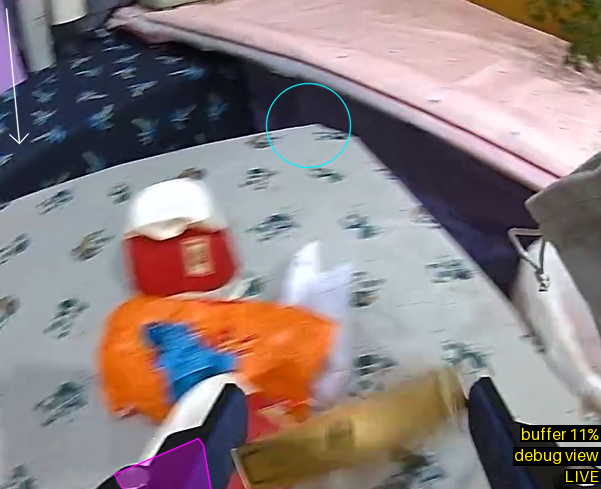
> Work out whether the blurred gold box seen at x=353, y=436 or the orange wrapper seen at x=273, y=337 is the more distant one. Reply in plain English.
Farther: the orange wrapper
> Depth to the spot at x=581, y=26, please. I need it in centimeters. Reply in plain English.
The camera is 55.7 cm from the spot at x=581, y=26.
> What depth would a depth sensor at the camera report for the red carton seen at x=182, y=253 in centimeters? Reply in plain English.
I'd estimate 29.0 cm.
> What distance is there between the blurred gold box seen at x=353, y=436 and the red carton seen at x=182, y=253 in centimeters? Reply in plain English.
Around 21.3 cm.
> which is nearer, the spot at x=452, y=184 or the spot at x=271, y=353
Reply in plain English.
Closer: the spot at x=271, y=353
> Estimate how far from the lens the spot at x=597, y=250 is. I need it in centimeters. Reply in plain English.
About 12.9 cm.
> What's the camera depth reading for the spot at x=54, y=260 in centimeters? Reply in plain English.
34.9 cm or so.
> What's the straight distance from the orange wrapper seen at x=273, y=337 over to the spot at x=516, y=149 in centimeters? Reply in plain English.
I'd say 35.3 cm.
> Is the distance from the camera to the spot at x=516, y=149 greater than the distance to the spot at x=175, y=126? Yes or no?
No
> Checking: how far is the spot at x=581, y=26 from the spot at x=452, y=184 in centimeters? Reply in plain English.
Close to 35.5 cm.
